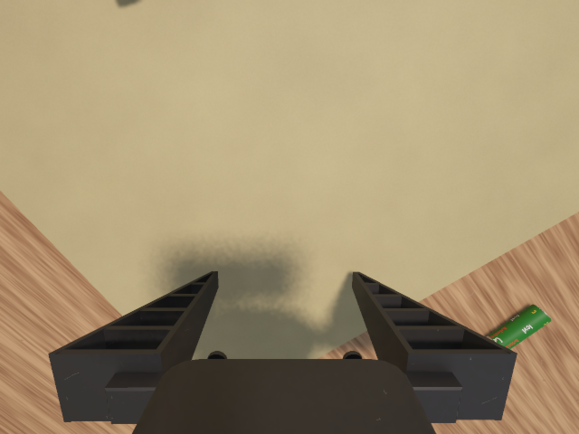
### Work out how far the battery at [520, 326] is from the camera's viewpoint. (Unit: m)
Maybe 0.154 meters.

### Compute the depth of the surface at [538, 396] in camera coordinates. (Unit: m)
Depth: 0.178 meters.

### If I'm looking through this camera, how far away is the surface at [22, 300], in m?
0.159 meters or so.

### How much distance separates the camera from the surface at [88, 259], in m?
Approximately 0.152 meters.

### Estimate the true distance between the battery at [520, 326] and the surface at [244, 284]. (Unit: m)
approx 0.146 meters

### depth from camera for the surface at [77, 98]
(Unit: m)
It's about 0.130 meters away.

